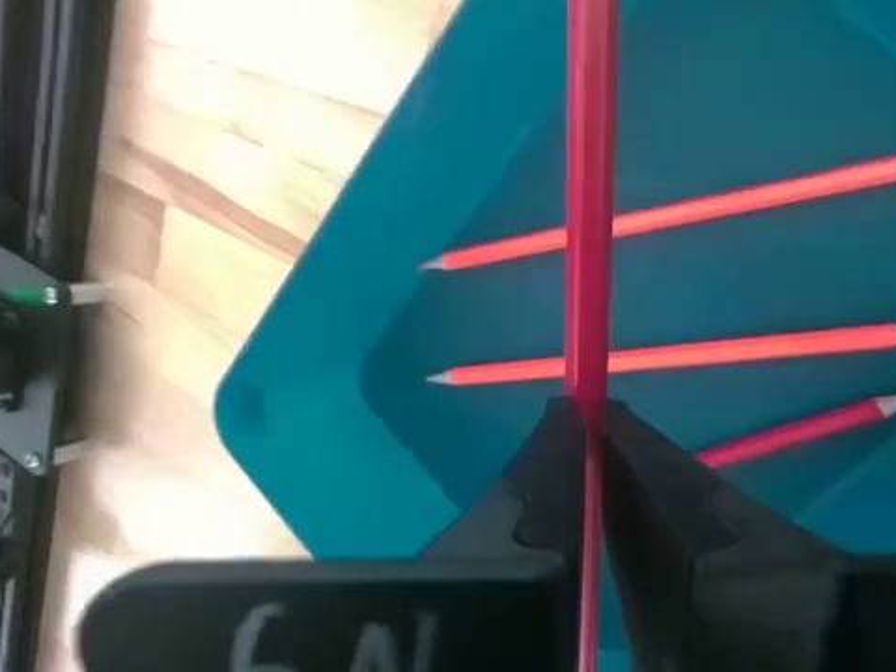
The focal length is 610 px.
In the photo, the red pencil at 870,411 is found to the right of the gripper.
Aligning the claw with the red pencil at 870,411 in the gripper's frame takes 10.1 centimetres right and 3.8 centimetres down.
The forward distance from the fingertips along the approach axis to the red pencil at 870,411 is 8.2 centimetres.
